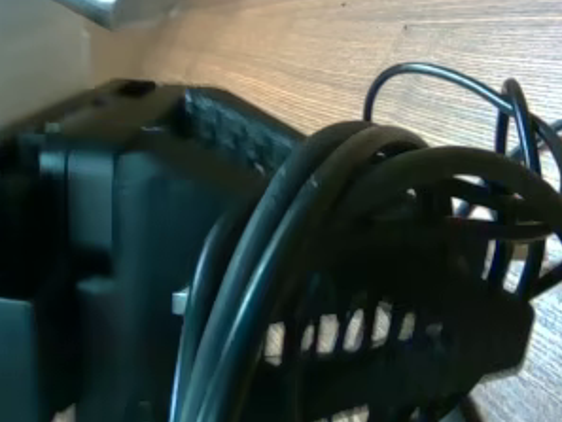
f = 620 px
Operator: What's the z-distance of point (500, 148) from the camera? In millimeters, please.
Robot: 288 millimeters
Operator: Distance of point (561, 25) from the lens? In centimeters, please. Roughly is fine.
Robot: 30 centimeters
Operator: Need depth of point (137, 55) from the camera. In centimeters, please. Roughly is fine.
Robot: 91 centimeters
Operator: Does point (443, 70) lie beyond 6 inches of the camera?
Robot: yep
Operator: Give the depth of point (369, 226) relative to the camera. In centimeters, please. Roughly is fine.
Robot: 11 centimeters
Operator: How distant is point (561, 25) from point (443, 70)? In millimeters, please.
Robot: 60 millimeters
